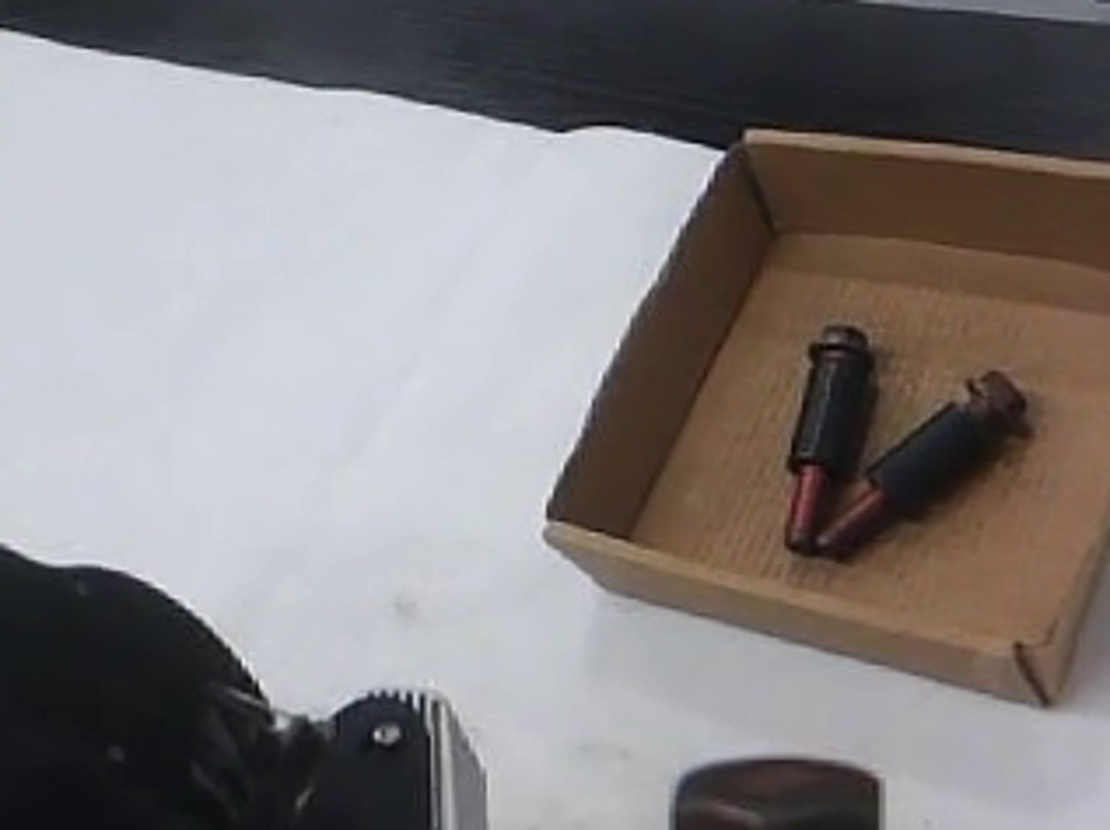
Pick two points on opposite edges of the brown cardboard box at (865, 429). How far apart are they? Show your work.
Physical size ≈ 15.5 cm
Endpoints: (789, 639), (967, 152)
Size in pixels = √((967 − 789)² + (639 − 152)²) = 519 px
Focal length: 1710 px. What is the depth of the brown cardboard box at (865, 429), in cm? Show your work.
Distance from the camera = focal length × physical size ÷ size in pixels = 1710 × 15.5 ÷ 519 = 51.1 cm
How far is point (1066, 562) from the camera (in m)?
0.481
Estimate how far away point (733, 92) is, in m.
0.618
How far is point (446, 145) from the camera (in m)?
0.653
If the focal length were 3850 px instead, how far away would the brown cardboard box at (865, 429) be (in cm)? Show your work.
Distance from the camera = focal length × physical size ÷ size in pixels = 3850 × 15.5 ÷ 519 = 115.0 cm
